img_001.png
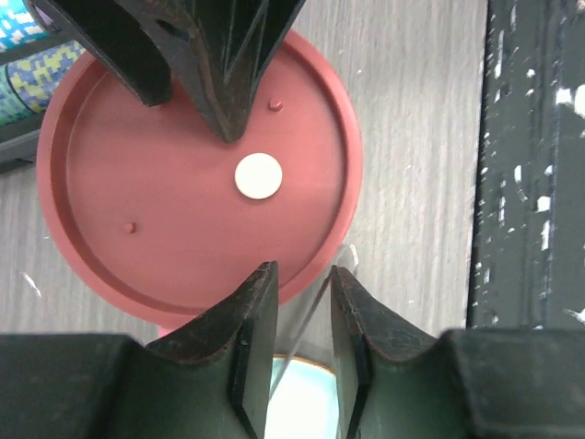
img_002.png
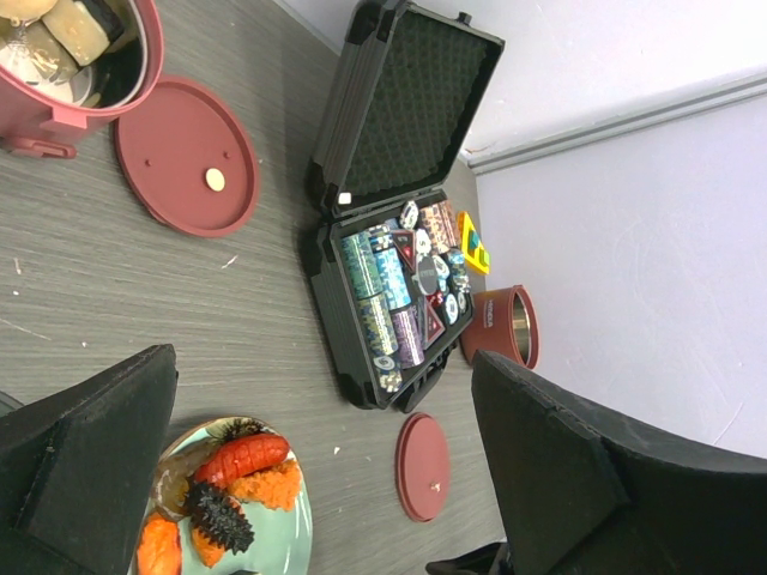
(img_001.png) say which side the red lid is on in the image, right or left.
left

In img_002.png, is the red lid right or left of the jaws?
left

